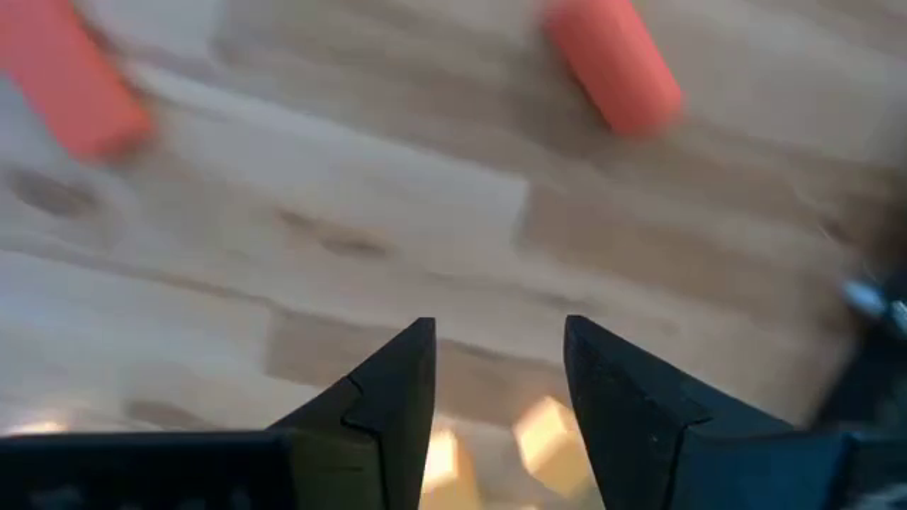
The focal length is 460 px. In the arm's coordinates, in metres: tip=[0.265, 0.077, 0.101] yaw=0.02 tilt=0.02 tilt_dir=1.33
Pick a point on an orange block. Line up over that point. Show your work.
Orange block: at (71, 84)
Going straight down, the gripper lands at: (485, 217)
Gap right in the picture ≈ -0.162 m
Gap up in the picture ≈ 0.058 m
Picture right, in the arm's axes = (cos(yaw), sin(yaw)) = (cos(0.02), sin(0.02)) = (1.000, 0.020)
Picture up, in the arm's axes = (-sin(yaw), cos(yaw)) = (-0.020, 1.000)
Move = gap right * picture right + gap up * picture up = -0.162 * (1.000, 0.020) + 0.058 * (-0.020, 1.000) = (-0.163, 0.055) m
Goal = tip + move = (0.265, 0.077) + (-0.163, 0.055) = (0.102, 0.132) m
Distance to move = sqrt((-0.163)^2 + 0.055^2) = 0.172 m
Lined up to begin with (within 0.02 m)? 0.172 >= 0.02, so no
